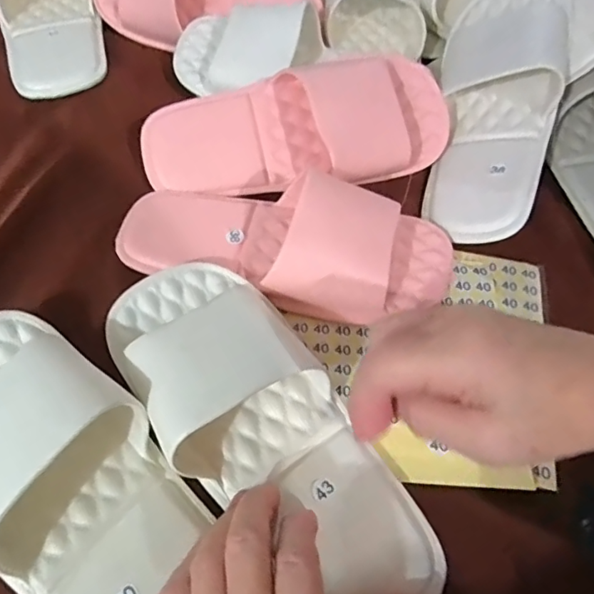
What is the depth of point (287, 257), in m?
0.331
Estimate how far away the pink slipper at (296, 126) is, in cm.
39.1
